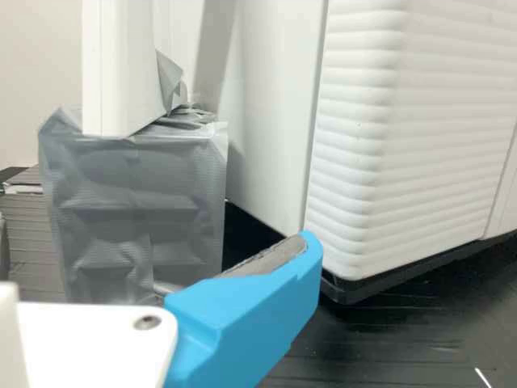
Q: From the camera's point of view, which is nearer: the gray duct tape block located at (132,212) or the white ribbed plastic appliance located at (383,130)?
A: white ribbed plastic appliance
